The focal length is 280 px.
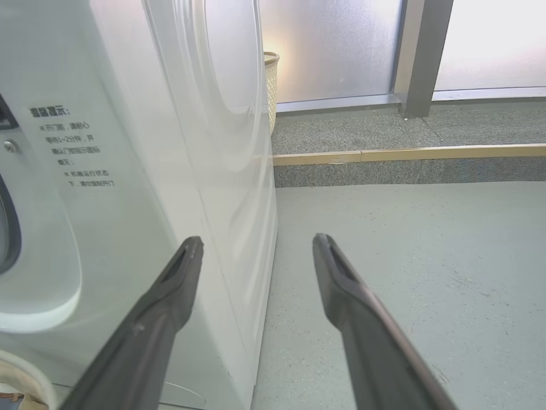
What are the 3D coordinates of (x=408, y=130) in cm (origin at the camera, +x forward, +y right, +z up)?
(92.5, 43.7, 24.3)

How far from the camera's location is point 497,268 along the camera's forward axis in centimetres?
61.8

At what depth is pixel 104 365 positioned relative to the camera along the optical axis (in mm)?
55

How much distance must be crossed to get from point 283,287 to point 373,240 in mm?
266

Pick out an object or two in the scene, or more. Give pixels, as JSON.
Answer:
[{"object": "woven bin", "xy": [271, 86]}]

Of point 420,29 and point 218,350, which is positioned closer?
point 218,350

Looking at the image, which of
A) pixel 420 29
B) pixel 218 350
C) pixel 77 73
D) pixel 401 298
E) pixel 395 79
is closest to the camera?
pixel 77 73

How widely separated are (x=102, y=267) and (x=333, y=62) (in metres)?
1.049

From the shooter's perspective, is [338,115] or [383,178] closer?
[383,178]

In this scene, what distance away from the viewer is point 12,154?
0.174 meters

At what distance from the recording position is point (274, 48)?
39.05 inches

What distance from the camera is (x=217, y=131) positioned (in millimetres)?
267

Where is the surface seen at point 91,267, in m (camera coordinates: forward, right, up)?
(0.206, -0.141, -0.049)

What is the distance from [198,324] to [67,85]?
20.7 cm

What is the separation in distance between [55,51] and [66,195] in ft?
0.281

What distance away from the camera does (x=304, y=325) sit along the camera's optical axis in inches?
21.53

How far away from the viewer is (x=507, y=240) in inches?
26.77

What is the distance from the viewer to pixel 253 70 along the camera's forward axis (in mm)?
431
